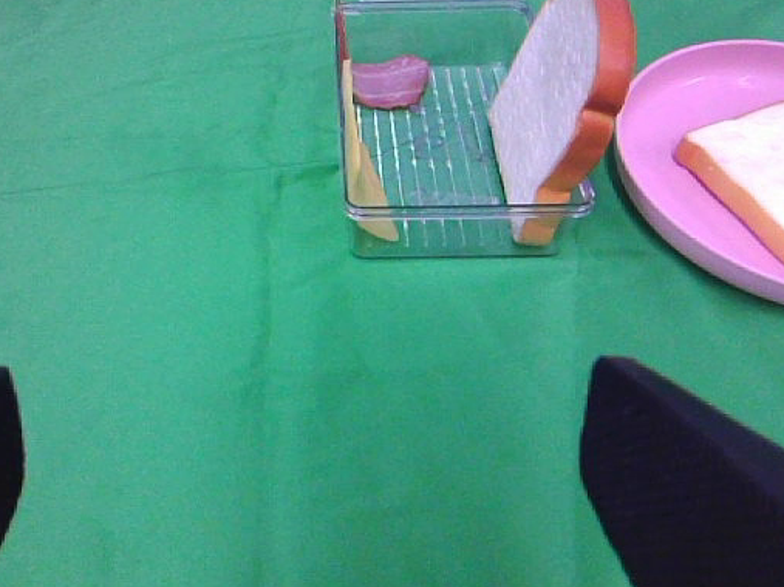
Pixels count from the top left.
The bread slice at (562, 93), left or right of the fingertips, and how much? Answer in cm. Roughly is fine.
14 centimetres right
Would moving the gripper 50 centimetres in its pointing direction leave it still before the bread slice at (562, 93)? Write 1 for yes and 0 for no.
0
